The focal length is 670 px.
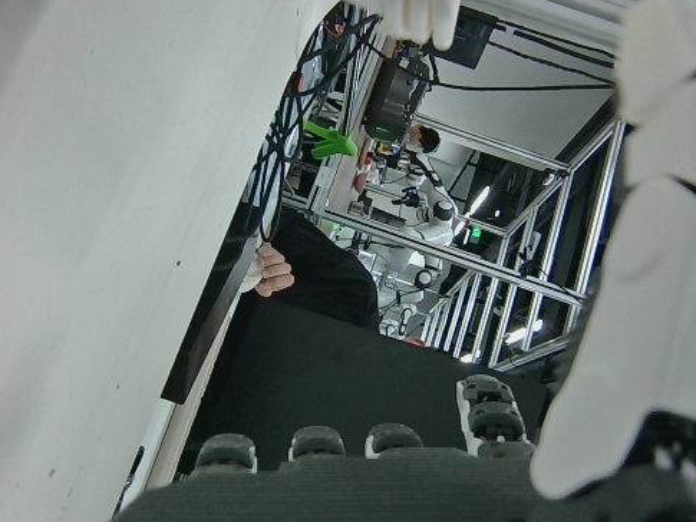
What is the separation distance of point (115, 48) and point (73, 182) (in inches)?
2.13

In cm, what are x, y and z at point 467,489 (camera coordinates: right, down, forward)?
(1.9, 3.7, 10.9)

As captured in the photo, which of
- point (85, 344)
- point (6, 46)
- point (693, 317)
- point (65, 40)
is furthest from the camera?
point (85, 344)

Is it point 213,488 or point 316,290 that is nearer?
point 213,488

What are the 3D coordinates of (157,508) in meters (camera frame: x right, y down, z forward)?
(-0.030, 0.038, 0.103)

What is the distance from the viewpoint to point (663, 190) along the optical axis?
0.327ft

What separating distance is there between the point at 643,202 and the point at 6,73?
7.00 inches

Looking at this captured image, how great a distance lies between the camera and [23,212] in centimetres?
22.8

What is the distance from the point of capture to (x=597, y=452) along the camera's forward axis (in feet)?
0.304

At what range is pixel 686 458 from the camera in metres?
0.088

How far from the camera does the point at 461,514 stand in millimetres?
103

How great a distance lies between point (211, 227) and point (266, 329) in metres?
0.239

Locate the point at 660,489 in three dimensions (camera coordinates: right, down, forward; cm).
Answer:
(4.0, 2.9, 8.6)

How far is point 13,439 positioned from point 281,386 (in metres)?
0.427

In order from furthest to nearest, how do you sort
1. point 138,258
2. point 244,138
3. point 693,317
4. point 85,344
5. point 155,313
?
point 244,138 → point 155,313 → point 138,258 → point 85,344 → point 693,317

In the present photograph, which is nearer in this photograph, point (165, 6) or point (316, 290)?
point (165, 6)

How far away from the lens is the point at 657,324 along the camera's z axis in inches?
3.62

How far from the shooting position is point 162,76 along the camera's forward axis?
31.0cm

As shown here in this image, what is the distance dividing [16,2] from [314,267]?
1.210m

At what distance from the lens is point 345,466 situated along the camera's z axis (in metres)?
0.114

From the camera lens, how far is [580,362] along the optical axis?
0.331 ft

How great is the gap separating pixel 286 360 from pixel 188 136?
1.213ft

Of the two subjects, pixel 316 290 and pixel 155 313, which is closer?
pixel 155 313
